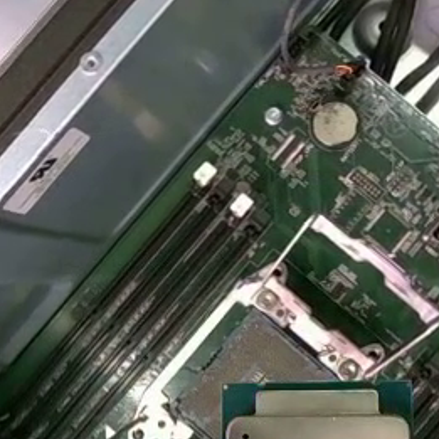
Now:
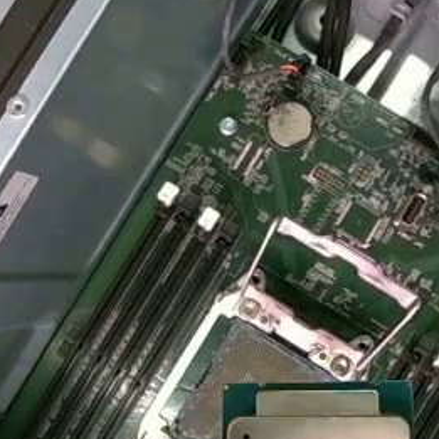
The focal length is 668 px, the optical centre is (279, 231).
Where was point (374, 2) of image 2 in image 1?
[435, 16]
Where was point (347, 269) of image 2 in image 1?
[373, 276]
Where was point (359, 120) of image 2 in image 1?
[403, 130]
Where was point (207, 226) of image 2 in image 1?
[239, 212]
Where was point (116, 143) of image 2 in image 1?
[161, 116]
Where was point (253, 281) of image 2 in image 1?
[275, 274]
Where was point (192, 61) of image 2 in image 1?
[247, 47]
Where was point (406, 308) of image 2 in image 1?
[426, 323]
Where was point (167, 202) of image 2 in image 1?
[202, 182]
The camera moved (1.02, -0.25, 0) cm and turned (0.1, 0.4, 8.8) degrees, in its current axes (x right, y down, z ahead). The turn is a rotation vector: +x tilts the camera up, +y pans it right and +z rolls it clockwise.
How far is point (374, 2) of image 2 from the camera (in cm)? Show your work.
Same point in image 1: (435, 16)
Lens distortion: small
With the camera's turn undone = (435, 16) rotated by (-0.1, -0.4, -8.8) degrees = (395, -3)
Shift in x = 395 - 374 = 21 px
Pixels from centre = 395 - 279 = 116 px
Depth = (focal length · move right - pixels from centre · move ahead) / shift = (668 · 1.02 - 116 · 0) / 21 = (681.36 - 0) / 21 = 681.36 / 21 = 32.4 cm
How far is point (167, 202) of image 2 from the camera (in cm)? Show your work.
Same point in image 1: (202, 182)
Lens distortion: small
With the camera's turn undone = (202, 182) rotated by (-0.1, -0.4, -8.8) degrees = (191, 196)
Shift in x = 191 - 167 = 24 px
Pixels from centre = 191 - 279 = -88 px
Depth = (focal length · move right - pixels from centre · move ahead) / shift = (668 · 1.02 - (-88) · 0) / 24 = (681.36 - 0) / 24 = 681.36 / 24 = 28.4 cm
